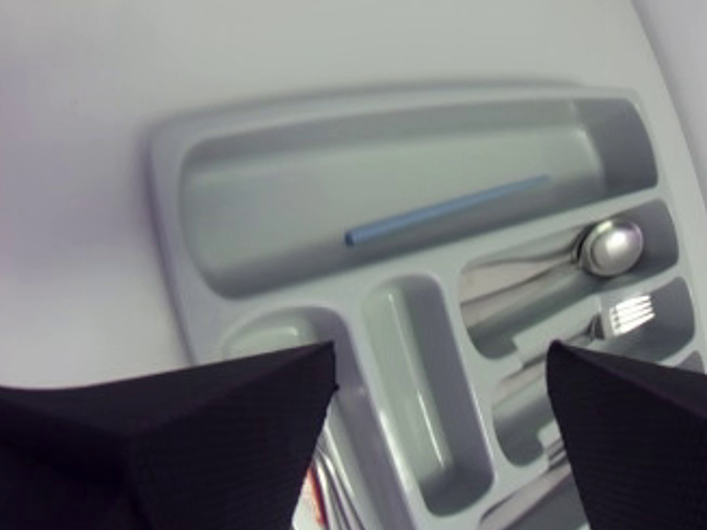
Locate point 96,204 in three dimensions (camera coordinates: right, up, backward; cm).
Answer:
(-12.4, 2.6, -21.1)

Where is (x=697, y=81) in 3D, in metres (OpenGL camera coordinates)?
(0.414, 0.224, -0.462)

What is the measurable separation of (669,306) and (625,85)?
24.6 centimetres

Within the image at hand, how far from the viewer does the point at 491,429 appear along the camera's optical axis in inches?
9.19

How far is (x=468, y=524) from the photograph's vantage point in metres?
0.223

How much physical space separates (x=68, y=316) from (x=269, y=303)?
0.098 metres

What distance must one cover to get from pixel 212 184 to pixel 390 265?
9.6 centimetres

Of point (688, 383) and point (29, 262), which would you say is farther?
point (29, 262)

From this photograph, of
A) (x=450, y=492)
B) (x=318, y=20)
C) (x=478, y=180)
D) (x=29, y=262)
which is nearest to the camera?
(x=29, y=262)

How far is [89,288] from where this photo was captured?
205 millimetres

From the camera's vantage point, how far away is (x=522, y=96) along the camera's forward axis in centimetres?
27.1

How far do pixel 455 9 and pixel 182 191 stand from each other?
0.249 m

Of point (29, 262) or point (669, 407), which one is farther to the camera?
point (29, 262)

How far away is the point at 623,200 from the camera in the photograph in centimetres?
29.9

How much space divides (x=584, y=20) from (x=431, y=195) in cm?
30.5

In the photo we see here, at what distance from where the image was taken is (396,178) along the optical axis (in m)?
0.285

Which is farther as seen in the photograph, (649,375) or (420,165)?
(420,165)

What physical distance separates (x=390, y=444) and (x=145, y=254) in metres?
0.143

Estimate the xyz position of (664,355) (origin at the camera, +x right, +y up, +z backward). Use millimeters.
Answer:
(230, -74, -313)

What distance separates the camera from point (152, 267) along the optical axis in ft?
0.723

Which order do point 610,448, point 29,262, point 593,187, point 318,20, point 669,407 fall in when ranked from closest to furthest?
point 669,407 < point 610,448 < point 29,262 < point 318,20 < point 593,187

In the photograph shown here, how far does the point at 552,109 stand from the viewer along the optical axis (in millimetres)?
304

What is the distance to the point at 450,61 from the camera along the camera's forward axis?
0.322 metres
